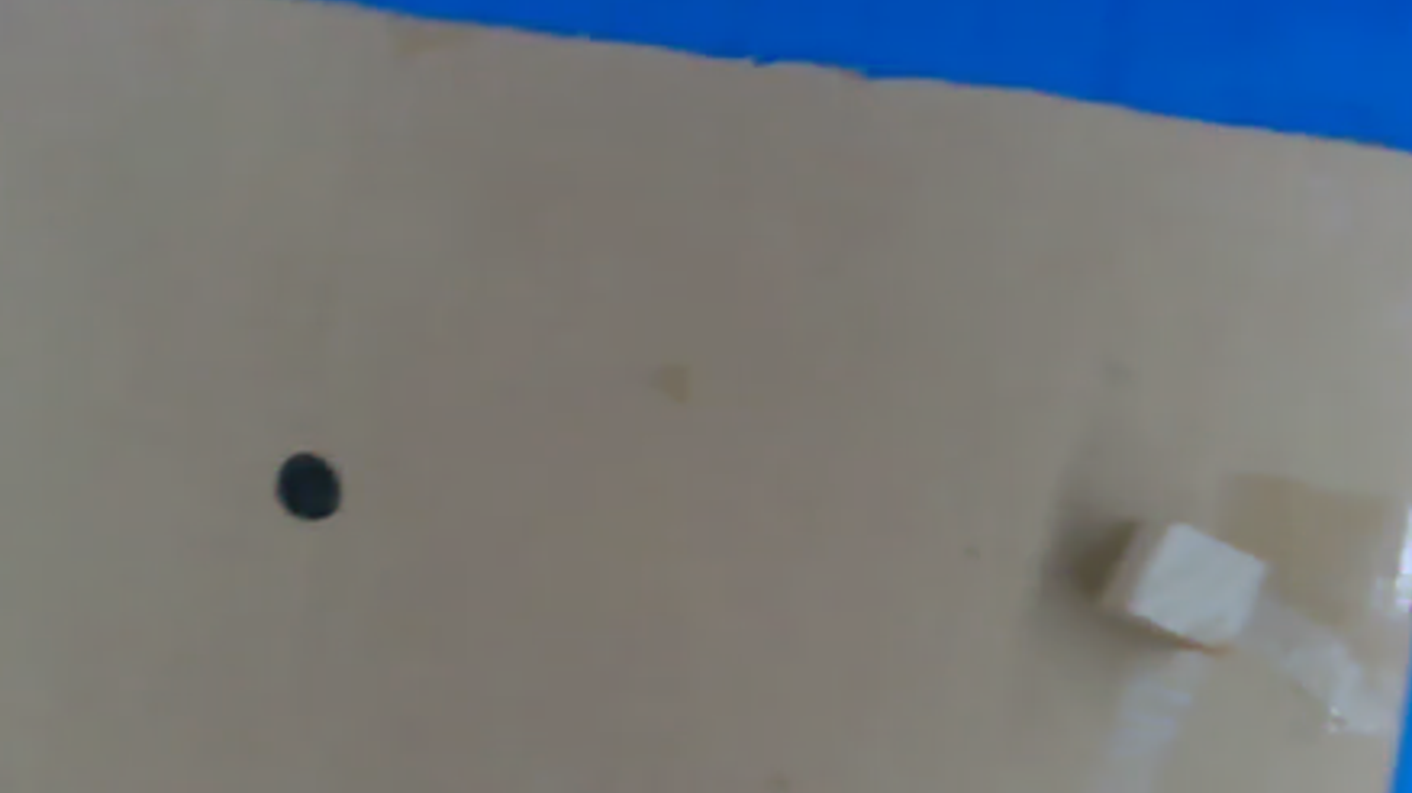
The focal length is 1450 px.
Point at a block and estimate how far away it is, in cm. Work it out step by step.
Position in the image: (1187, 581)
Opposite edges: (1162, 634), (1206, 537)
Apparent size = √((1206 - 1162)² + (634 - 537)²) = 107 px
Actual size ≈ 3.1 cm
Depth = focal length × actual size / apparent size = 1450 × 3.1 / 107 = 42.0 cm
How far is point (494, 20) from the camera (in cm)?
47.8
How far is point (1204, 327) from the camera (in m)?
0.46
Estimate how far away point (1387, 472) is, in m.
0.46
